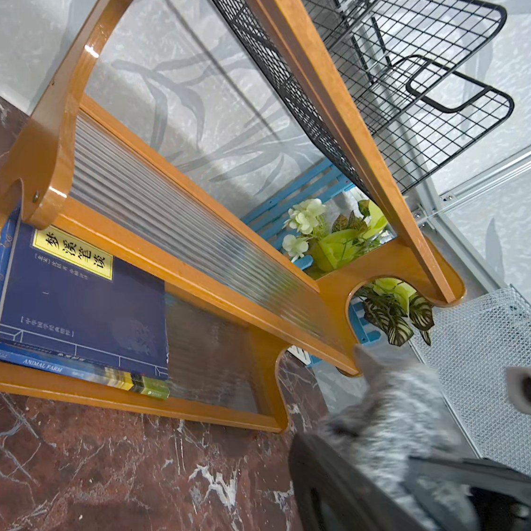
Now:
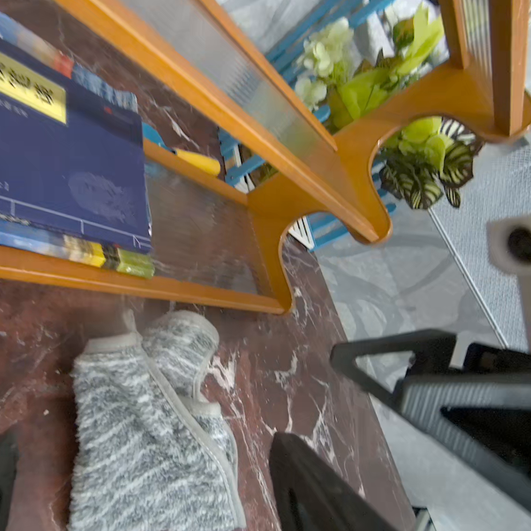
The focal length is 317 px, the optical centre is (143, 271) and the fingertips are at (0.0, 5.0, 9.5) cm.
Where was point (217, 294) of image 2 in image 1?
[220, 413]
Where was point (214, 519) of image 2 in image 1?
out of view
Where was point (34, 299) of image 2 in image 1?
[76, 416]
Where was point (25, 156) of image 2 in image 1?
[85, 310]
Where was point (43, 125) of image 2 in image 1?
[98, 285]
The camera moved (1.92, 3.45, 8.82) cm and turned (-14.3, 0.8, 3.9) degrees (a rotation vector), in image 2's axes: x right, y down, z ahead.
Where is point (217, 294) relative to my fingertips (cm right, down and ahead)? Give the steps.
In image 1: (220, 413)
Lens distortion: small, but non-square pixels can throw off triangulation
Depth ≈ 34.9 cm
Right of the camera = (x − centre x) × depth ÷ focal length = (217 − 143) × 34.9 ÷ 317 = 8.1 cm
Down from the camera = (y − centre y) × depth ÷ focal length = (294 − 271) × 34.9 ÷ 317 = 2.5 cm
From the fingertips = (right, down, depth) − fingertips = (8.1, 2.5, 34.9) − (0.0, 5.0, 9.5) = (8.1, -2.5, 25.4) cm
If I closed now, would that point be between the fingertips? no
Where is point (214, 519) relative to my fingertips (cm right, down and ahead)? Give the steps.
In image 1: out of view, so can't triangulate
Depth ≈ 21.5 cm
Right of the camera ≈ 4.9 cm
Down from the camera ≈ 15.8 cm
From the fingertips = (right, down, depth) − fingertips = (4.9, 15.8, 21.5) − (0.0, 5.0, 9.5) = (4.9, 10.8, 12.0) cm
If I closed now, would that point be between the fingertips? no
